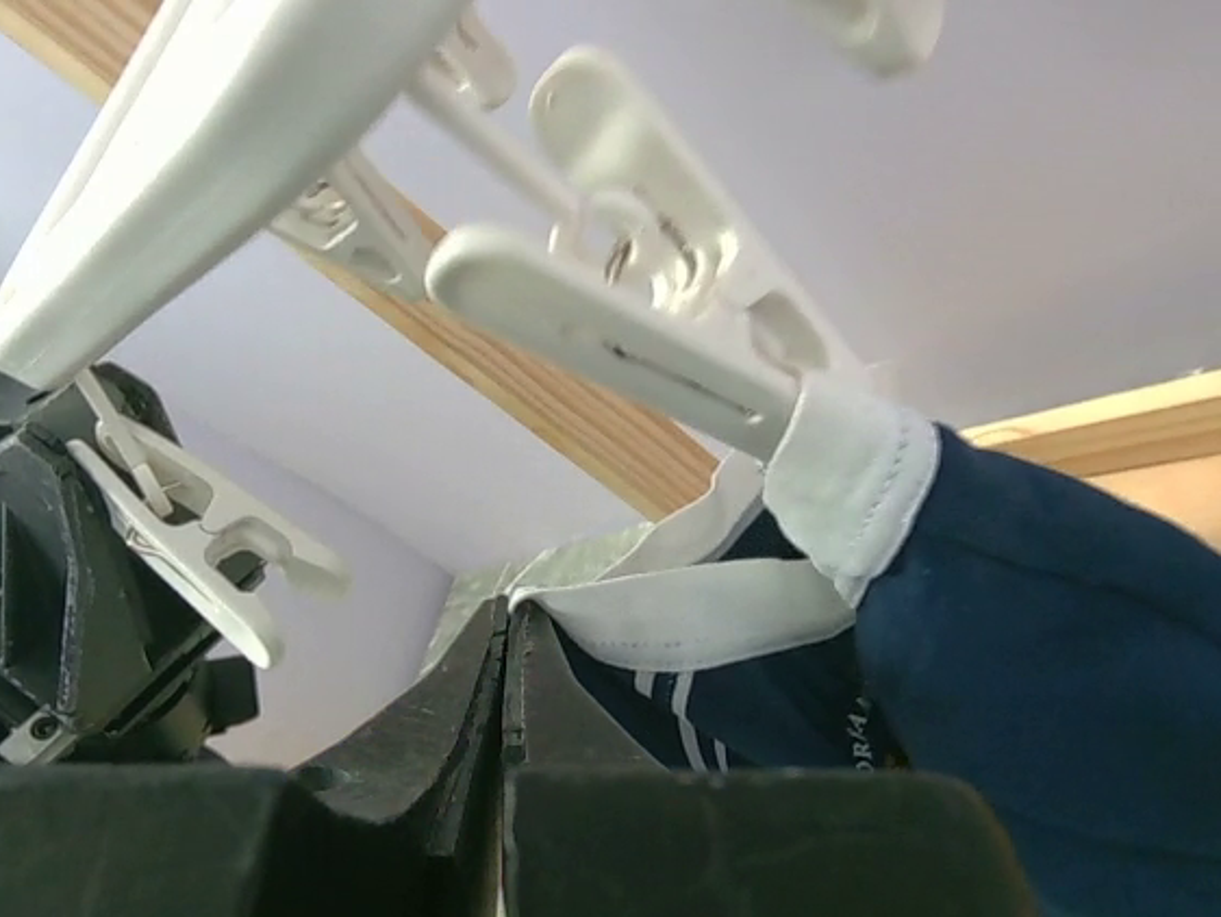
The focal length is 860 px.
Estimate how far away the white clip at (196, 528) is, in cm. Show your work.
Real size ≈ 2.0 cm
Opposite edges: (155, 573), (234, 487)
Apparent size = √((234 − 155)² + (573 − 487)²) = 117 px
Distance = focal length × real size / apparent size = 860 × 2.0 / 117 = 14.7 cm
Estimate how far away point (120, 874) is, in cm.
3.1
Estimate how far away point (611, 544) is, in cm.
83.7
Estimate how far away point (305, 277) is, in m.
0.670
